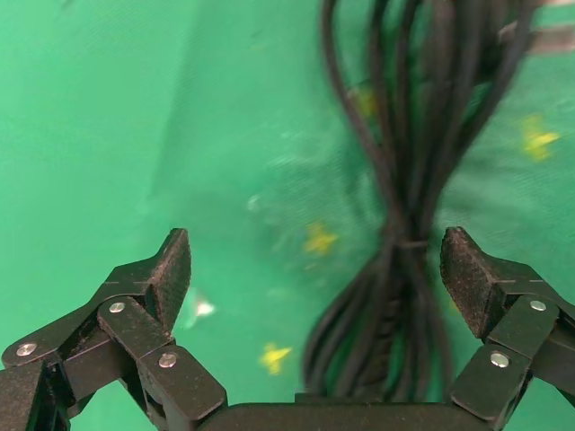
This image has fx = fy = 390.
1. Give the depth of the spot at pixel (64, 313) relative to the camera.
21.4 cm
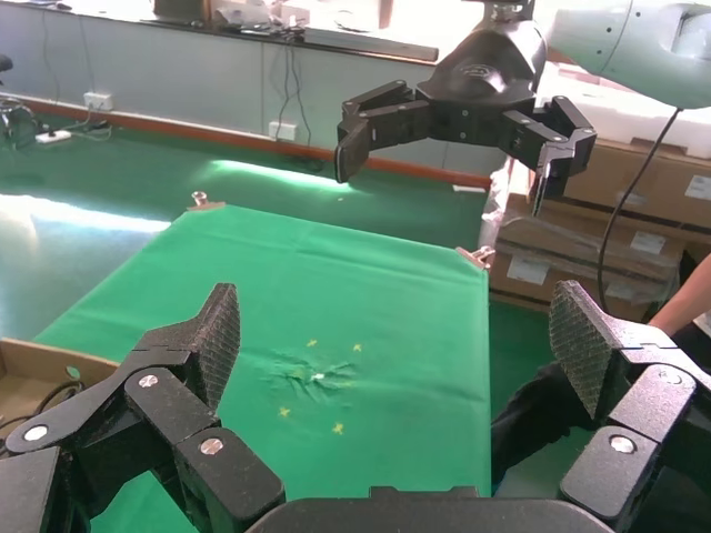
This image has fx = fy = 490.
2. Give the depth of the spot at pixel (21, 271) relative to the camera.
200.7 cm
